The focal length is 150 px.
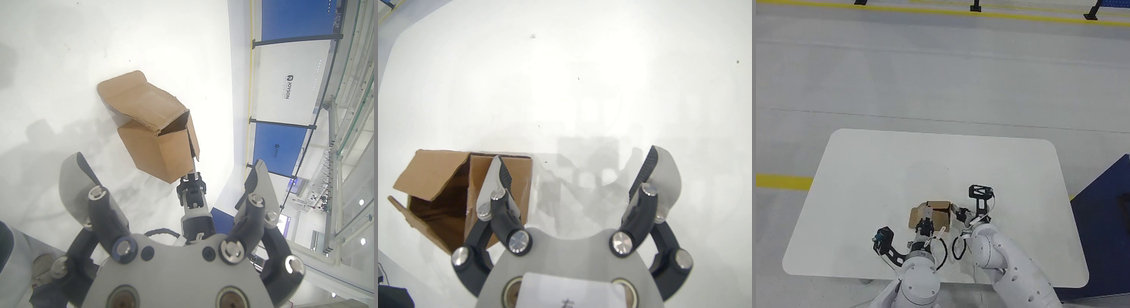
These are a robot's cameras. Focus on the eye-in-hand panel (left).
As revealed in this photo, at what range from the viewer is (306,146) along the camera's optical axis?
2882 mm

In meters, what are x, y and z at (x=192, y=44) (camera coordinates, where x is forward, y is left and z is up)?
(0.296, -0.012, 0.231)

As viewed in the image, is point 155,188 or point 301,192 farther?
point 301,192

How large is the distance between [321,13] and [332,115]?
5626 millimetres

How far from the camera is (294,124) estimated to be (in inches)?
108.85

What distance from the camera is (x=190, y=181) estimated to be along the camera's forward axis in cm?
24.7

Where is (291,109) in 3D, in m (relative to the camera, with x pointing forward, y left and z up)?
(2.641, -1.908, 0.815)

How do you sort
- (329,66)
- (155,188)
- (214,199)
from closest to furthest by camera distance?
(155,188)
(214,199)
(329,66)

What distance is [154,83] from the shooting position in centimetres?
24.2

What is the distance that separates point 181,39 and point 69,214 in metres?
0.346

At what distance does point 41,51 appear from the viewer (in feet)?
0.400

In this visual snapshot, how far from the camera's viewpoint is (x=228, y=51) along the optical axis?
42.7 centimetres

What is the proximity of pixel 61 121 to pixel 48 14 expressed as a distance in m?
0.107

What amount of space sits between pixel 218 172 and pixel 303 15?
275.4cm

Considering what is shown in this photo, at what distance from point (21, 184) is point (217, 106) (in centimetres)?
45.8

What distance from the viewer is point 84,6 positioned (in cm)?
13.9

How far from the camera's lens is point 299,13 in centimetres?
182.9

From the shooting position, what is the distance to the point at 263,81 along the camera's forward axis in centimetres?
265.2

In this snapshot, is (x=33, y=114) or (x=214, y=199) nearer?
(x=33, y=114)

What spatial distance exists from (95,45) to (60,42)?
0.038 metres

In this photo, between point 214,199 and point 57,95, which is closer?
point 57,95

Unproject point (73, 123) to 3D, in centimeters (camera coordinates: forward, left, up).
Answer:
(16.1, 13.5, 3.7)

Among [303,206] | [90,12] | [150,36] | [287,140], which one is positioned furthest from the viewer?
[303,206]
